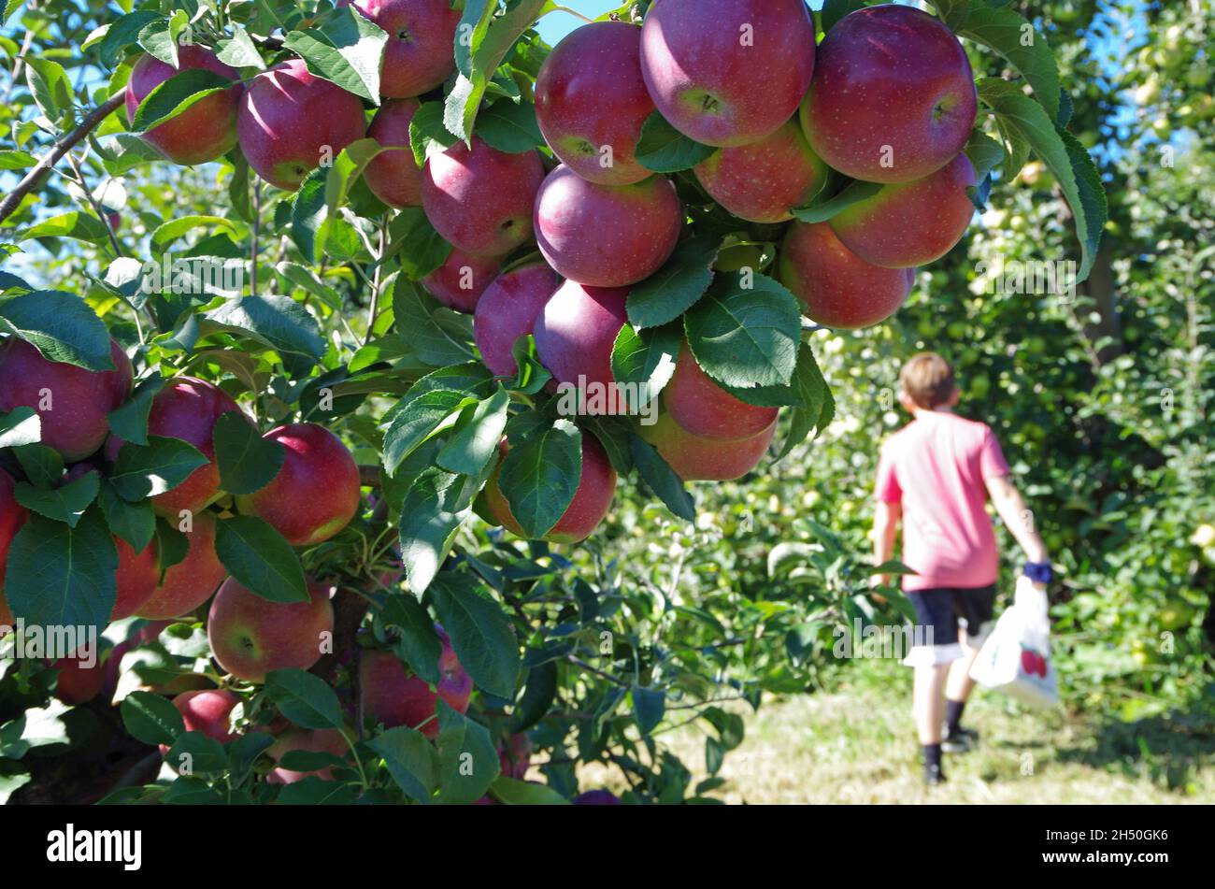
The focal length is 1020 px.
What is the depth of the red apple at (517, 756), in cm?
140.3
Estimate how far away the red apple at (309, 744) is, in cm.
106.2
